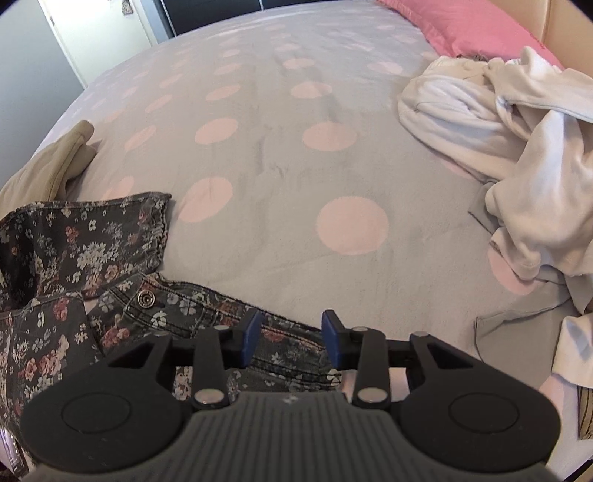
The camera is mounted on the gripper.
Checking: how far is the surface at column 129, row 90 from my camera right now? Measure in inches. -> Roughly 24.0 in from the viewpoint.
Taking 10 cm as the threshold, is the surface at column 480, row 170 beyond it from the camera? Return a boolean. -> true
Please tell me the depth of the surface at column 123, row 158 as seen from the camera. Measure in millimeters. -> Estimated at 381 mm.
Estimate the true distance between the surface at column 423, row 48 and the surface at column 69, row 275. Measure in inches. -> I'd say 32.4 in.
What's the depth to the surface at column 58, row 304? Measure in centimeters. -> The camera is 19.0 cm from the surface at column 58, row 304.
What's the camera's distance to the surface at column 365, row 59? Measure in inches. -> 17.6 in or so.
